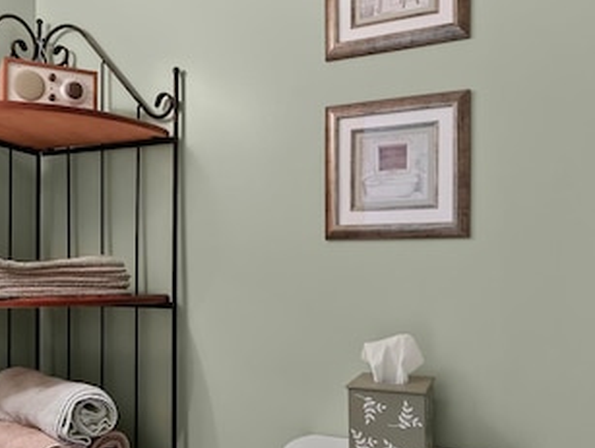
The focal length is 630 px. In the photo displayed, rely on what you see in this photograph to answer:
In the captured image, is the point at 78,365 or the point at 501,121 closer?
the point at 501,121

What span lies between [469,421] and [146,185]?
3.25 ft

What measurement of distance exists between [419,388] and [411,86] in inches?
25.8

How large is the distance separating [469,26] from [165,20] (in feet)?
2.51

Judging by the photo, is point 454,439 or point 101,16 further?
point 101,16

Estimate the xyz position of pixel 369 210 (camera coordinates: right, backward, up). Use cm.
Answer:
(15, -147, 3)

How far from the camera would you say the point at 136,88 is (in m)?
1.71

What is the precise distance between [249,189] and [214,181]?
101 millimetres

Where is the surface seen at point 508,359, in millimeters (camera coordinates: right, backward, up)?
(430, -1358, -286)

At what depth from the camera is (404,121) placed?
146 centimetres

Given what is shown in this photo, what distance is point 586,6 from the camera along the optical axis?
1365mm

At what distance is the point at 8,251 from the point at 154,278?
16.8 inches

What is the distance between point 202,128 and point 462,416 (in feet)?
3.04

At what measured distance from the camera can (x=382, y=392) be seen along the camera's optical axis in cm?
125

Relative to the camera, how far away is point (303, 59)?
1558 millimetres

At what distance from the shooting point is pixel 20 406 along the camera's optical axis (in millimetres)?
1371

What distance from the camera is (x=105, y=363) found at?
66.9 inches

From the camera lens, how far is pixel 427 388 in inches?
49.5

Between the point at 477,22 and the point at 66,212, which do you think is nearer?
the point at 477,22

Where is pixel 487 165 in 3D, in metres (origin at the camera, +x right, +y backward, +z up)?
(0.39, -1.40, 0.11)

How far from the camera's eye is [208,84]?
1636 millimetres
